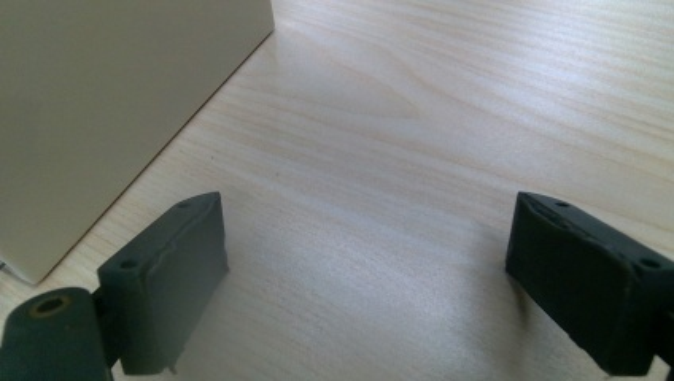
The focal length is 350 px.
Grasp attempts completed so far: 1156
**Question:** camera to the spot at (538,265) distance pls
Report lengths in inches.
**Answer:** Roughly 3.3 in.

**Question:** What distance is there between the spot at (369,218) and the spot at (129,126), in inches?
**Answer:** Roughly 4.0 in.

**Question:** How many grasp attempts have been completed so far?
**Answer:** 1156 grasp attempts

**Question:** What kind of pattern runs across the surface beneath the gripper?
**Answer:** It has a pale wood grain with fine, streaky lines.

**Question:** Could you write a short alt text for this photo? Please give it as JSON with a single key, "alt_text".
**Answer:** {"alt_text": "Two dark gripper fingers held open above a pale wooden surface, with a plain beige object at the upper left."}

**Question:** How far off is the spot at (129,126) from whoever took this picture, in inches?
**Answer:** Roughly 5.3 in.

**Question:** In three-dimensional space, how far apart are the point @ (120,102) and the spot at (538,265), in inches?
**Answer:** Roughly 5.8 in.

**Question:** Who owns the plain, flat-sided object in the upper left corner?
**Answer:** I can't tell from the photo who owns it.

